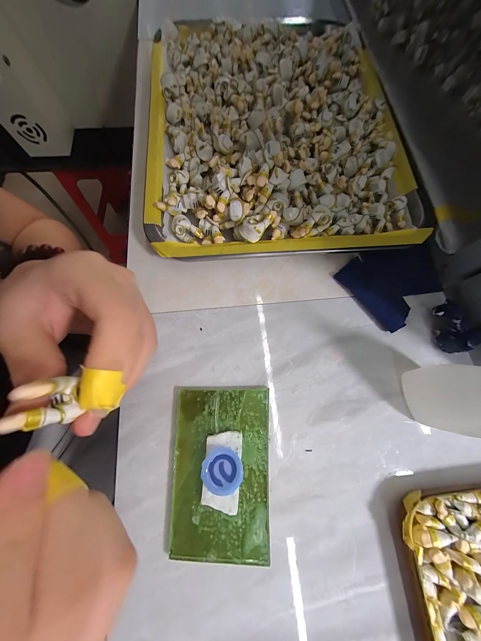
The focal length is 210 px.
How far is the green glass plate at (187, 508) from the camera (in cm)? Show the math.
Edges: (219, 387), (219, 563)
True span ~ 12.3 cm
Span in pixels = 563 - 387 = 176 px
Distance = focal length * true span / span in pixels = 210 * 12.3 / 176 = 14.7 cm
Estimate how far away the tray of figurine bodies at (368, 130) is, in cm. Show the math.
Edges: (144, 183), (416, 183)
True span ~ 29.7 cm
Span in pixels = 416 - 144 = 272 px
Distance = focal length * true span / span in pixels = 210 * 29.7 / 272 = 22.9 cm
